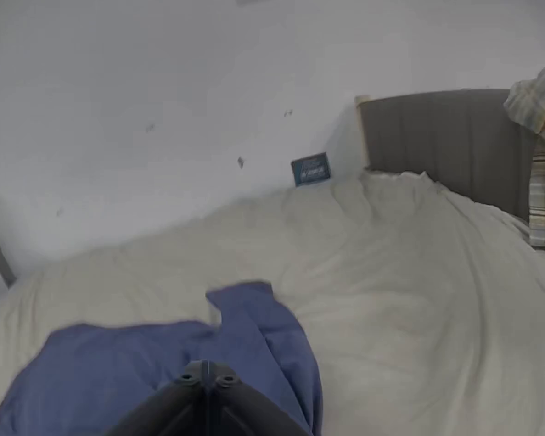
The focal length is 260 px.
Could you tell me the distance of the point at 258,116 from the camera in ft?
3.677

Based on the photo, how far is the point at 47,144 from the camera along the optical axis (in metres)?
0.943

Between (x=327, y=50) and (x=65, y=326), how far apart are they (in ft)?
4.783

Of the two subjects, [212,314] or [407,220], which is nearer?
[212,314]

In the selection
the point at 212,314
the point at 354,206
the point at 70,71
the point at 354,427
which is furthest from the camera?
the point at 70,71

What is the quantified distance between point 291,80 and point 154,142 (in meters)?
0.677

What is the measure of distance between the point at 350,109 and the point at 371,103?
18.1 centimetres

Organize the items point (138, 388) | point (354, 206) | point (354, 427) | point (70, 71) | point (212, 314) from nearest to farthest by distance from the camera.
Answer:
point (354, 427) → point (138, 388) → point (212, 314) → point (354, 206) → point (70, 71)

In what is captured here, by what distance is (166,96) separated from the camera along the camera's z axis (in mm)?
1018

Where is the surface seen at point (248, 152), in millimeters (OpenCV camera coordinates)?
(-101, -297, 1157)

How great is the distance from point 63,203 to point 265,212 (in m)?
1.045

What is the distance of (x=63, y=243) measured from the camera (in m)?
1.098

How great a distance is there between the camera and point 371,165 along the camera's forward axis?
1134 millimetres

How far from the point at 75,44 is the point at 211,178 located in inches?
38.66

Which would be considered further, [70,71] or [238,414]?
[70,71]

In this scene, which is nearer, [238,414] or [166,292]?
[238,414]

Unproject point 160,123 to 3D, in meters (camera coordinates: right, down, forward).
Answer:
(-0.475, -0.438, 1.048)

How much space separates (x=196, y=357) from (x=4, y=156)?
61.52 inches

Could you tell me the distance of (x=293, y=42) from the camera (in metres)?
1.045

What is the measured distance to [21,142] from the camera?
896mm

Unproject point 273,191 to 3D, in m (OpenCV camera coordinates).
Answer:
(0.006, -0.125, 1.226)

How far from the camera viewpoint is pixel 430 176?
72.8 centimetres

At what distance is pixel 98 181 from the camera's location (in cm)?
105.7
